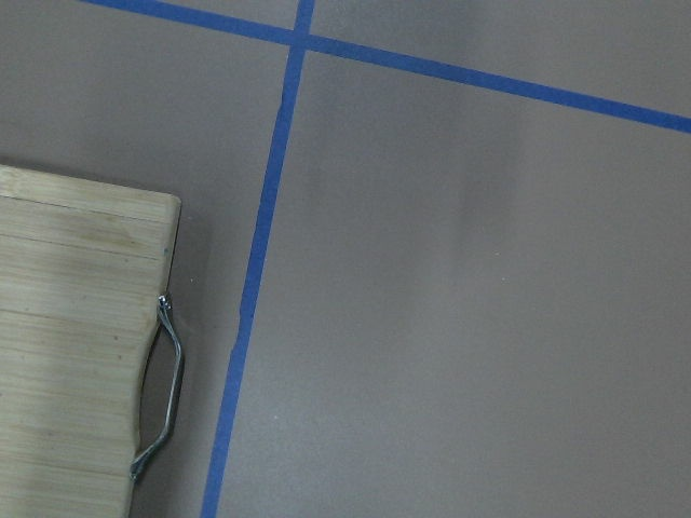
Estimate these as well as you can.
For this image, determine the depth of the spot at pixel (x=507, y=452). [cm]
approximately 34.2 cm
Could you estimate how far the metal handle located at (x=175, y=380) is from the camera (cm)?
approximately 32.0 cm
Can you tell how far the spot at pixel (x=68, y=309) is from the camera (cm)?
approximately 30.3 cm
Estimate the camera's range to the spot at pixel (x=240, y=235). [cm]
approximately 32.7 cm
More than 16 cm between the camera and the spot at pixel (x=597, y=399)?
yep
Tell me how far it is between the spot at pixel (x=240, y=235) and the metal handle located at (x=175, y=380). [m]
approximately 0.102 m
